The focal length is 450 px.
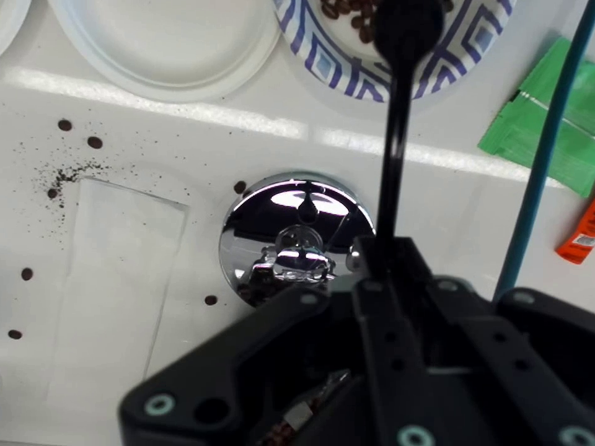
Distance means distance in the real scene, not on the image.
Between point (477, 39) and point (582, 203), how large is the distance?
0.18 meters

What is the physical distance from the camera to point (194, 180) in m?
0.35

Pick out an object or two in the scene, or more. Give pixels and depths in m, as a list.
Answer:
- long black spoon (394, 148): 0.141 m

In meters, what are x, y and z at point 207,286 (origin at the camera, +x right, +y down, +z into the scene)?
(-0.077, 0.055, 0.391)

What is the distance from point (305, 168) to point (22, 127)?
0.678 ft

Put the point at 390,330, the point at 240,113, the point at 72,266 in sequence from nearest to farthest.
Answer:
the point at 390,330
the point at 240,113
the point at 72,266

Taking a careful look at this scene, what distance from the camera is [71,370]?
1.380 feet

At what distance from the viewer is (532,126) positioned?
33.6 cm

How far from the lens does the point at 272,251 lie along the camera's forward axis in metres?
0.36

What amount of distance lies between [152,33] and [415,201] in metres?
0.23

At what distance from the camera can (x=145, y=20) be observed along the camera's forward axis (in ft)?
0.99

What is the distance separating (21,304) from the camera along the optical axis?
1.276 ft

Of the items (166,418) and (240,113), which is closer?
(166,418)

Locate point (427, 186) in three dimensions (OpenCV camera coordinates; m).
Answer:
(0.103, -0.029, 0.362)

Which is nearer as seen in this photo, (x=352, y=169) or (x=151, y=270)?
(x=352, y=169)

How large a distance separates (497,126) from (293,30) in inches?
6.73

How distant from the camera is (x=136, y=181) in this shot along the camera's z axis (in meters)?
0.35

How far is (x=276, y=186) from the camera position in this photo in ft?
1.13
